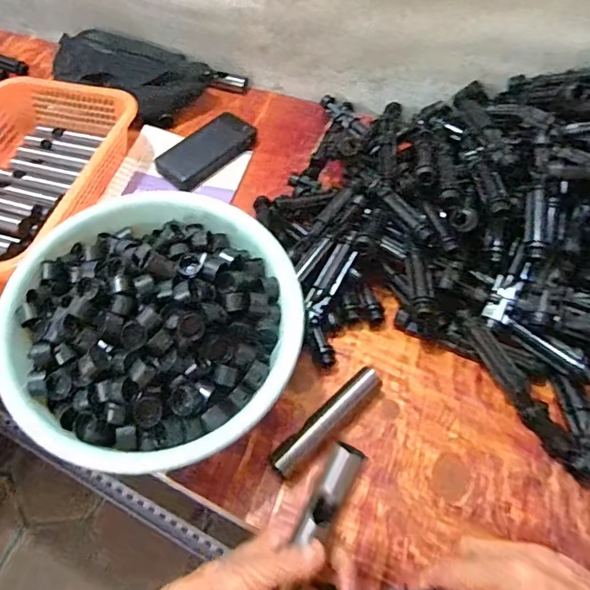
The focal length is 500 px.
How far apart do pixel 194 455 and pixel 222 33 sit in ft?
2.138

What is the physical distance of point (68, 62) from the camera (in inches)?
29.80

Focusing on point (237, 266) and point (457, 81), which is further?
point (457, 81)

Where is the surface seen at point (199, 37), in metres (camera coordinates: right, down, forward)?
(-0.160, -0.436, 0.788)

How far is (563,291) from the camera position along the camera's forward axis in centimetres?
58.4

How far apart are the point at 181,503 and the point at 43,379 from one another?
717mm

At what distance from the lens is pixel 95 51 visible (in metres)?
0.795

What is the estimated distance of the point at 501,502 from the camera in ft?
1.705

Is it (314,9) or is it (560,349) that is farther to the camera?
(314,9)

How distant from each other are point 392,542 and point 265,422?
0.493 feet

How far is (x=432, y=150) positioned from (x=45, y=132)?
0.558 meters

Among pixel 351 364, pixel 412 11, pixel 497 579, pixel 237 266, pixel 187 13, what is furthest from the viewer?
pixel 187 13

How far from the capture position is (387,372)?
1.891 ft

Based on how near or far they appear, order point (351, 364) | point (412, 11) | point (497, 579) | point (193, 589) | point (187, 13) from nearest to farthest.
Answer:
point (497, 579), point (193, 589), point (351, 364), point (412, 11), point (187, 13)

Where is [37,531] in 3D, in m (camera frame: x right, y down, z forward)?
(-0.550, 0.499, 1.055)

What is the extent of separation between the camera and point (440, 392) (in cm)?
57.0

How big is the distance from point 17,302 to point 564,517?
548 mm

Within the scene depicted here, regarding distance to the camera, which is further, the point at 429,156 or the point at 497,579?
the point at 429,156

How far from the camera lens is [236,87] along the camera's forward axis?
0.811 metres

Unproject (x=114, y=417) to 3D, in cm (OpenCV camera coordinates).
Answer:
(-16.3, 10.9, 44.5)

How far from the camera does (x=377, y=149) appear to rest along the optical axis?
0.704 meters

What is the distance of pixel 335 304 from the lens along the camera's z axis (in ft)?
1.922

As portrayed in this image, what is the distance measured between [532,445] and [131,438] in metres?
0.379
